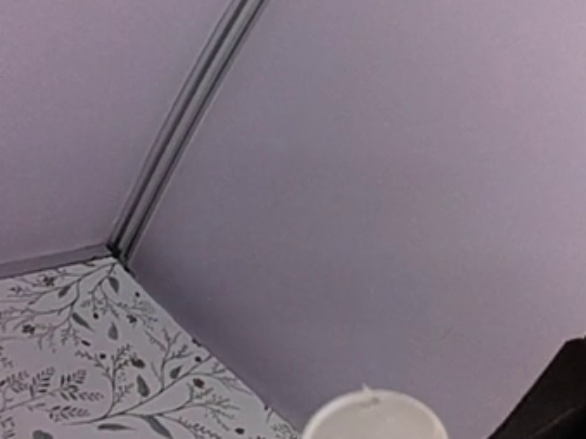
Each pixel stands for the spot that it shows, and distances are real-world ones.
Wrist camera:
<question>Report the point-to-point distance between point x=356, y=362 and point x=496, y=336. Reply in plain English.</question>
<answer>The distance is about 0.174 m.</answer>
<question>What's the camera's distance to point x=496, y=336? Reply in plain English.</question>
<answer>Depth: 0.622 m.</answer>
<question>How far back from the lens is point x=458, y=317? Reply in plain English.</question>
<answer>0.639 m from the camera.</answer>
